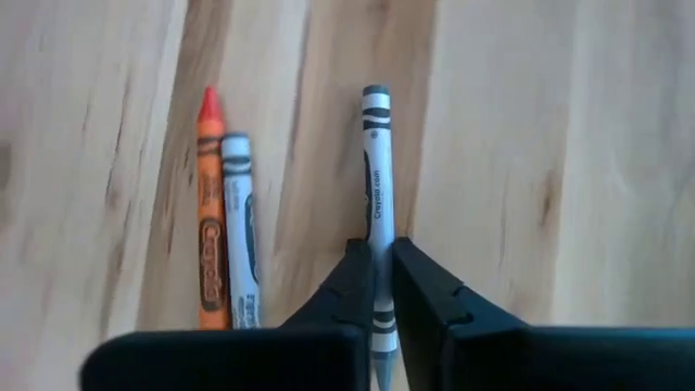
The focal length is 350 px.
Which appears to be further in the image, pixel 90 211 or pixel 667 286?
pixel 90 211

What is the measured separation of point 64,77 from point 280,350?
14.6 centimetres

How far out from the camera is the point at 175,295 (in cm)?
11.6

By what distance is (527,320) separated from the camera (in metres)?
0.104

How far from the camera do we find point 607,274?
102 mm

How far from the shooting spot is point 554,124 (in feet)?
0.351

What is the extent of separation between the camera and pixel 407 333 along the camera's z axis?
0.083m

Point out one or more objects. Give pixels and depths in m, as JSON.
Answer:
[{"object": "shaft", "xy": [376, 244], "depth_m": 0.102}, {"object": "orange crayon", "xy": [210, 217], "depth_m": 0.109}, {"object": "grey crayon", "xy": [376, 186], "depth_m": 0.103}]

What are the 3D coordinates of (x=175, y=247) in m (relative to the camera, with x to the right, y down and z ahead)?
(-0.060, 0.017, 0.117)

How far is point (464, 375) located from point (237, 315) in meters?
0.075

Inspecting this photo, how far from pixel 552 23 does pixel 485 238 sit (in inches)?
2.77

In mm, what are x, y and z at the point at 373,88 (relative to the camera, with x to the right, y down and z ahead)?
(6, -32, 107)

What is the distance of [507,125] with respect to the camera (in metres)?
0.108

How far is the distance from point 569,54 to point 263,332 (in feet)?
0.392

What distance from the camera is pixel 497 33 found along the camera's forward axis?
111 millimetres

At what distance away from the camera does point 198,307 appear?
115 mm

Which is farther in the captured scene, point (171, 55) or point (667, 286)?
point (171, 55)
